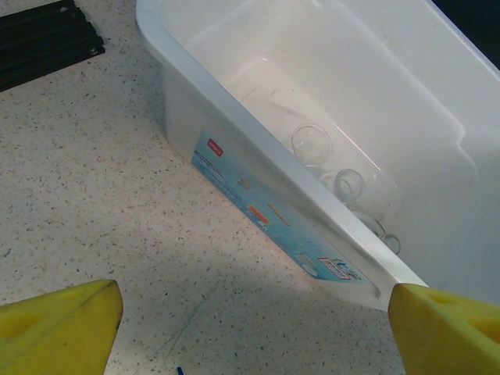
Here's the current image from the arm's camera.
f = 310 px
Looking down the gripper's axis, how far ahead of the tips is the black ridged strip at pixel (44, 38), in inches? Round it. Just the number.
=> 11
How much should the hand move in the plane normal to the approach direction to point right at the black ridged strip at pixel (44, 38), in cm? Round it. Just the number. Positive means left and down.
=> (+22, -7)
